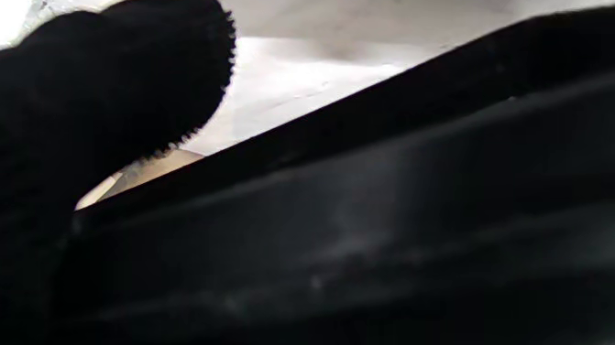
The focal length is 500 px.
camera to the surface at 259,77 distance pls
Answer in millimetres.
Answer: About 243 millimetres.
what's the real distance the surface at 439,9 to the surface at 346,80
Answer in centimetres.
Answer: About 7.5 centimetres.
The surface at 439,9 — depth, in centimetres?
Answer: About 13.8 centimetres.
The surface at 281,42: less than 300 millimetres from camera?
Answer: Yes.
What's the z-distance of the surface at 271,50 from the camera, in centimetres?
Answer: About 20.4 centimetres.
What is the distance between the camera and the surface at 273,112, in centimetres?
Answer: About 29.5 centimetres.
